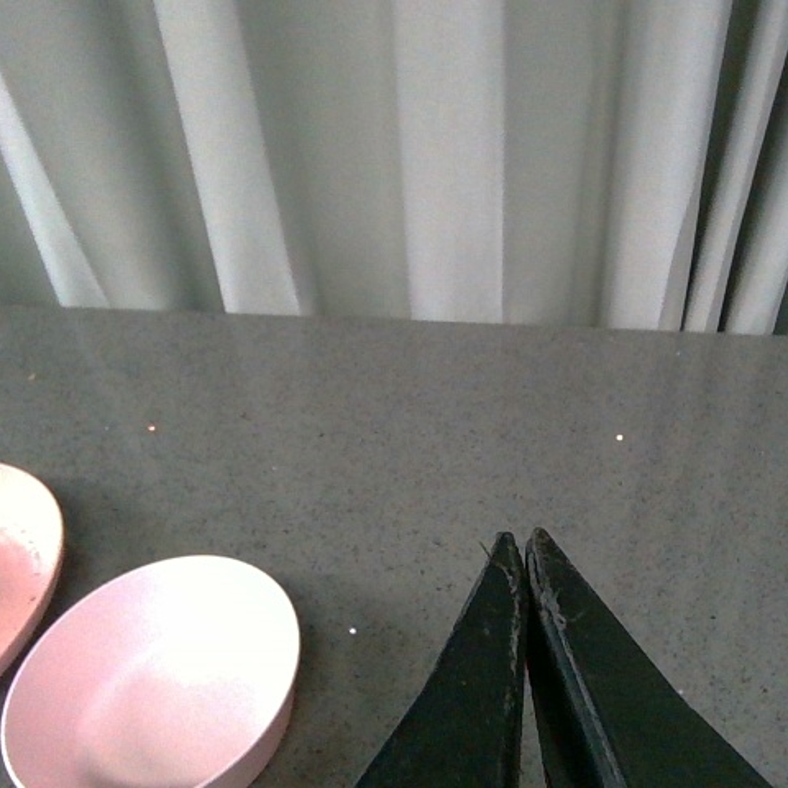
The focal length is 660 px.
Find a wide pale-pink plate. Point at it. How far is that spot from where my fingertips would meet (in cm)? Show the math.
Where the fingertips would meet: pixel (521, 548), depth ~ 10.0 cm
Wide pale-pink plate: pixel (158, 685), depth ~ 31.4 cm
Forward = object depth - fingertip depth = 31.4 - 10.0 = 21.4 cm
Right of the fingertips ~ -15.9 cm
Down from the fingertips ~ 11.5 cm
Straight-line distance = sqrt(forward**2 + right**2 + down**2) = sqrt(21.4**2 + (-15.9)**2 + 11.5**2) = 29.0 cm
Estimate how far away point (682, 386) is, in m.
0.540
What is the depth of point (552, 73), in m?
0.495
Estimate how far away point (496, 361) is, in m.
0.571
